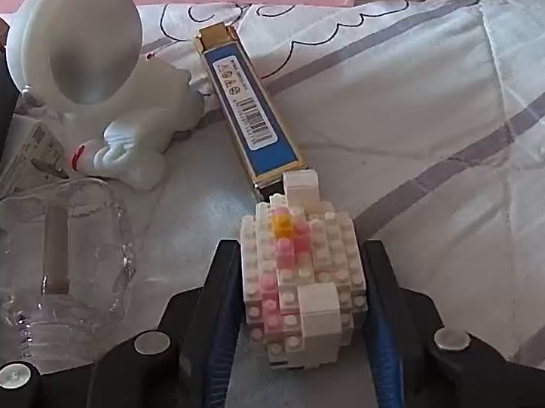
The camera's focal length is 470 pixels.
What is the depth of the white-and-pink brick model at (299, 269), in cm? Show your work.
Real size ≈ 2.6 cm
Opposite edges: (242, 276), (360, 263)
Size in pixels = sqrt((360 - 242)^2 + (276 - 263)^2) = 119 px
Depth = focal length * real size / size in pixels = 470 * 2.6 / 119 = 10.3 cm
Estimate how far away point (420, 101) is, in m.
0.159
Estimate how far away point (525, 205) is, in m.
0.126
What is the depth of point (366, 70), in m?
0.172
